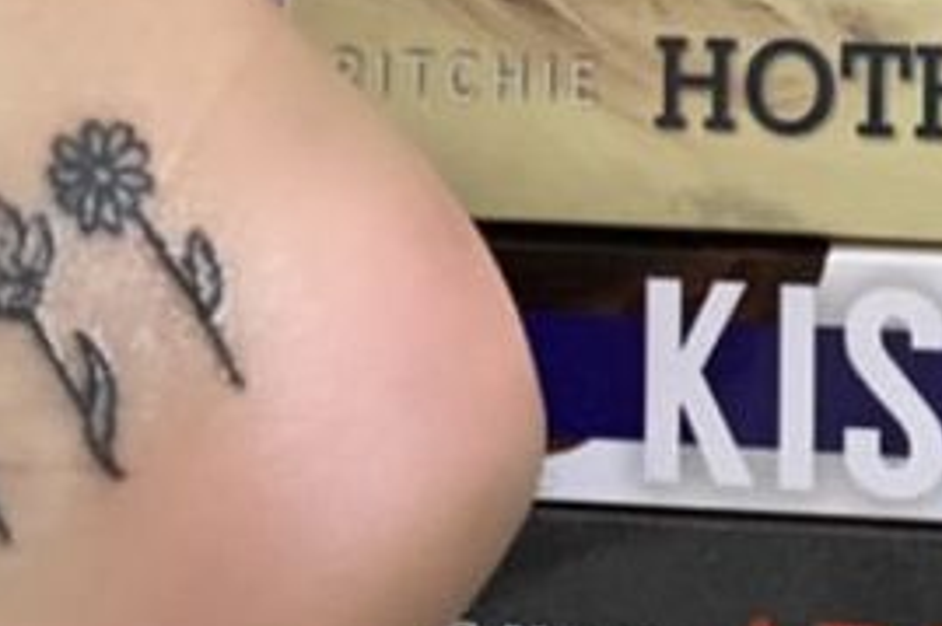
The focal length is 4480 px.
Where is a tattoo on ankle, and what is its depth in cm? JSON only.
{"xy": [15, 302], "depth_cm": 36.9}
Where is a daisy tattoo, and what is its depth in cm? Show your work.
Pixel: (127, 208)
Edges: (68, 131), (243, 386)
Span in the image = √((243 - 68)² + (386 - 131)²) = 309 px
True span ≈ 2.6 cm
Distance from the camera = focal length × true span / span in the image = 4480 × 2.6 / 309 = 37.7 cm
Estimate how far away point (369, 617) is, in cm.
38.4
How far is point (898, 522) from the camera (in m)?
0.396
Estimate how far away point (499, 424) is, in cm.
39.0
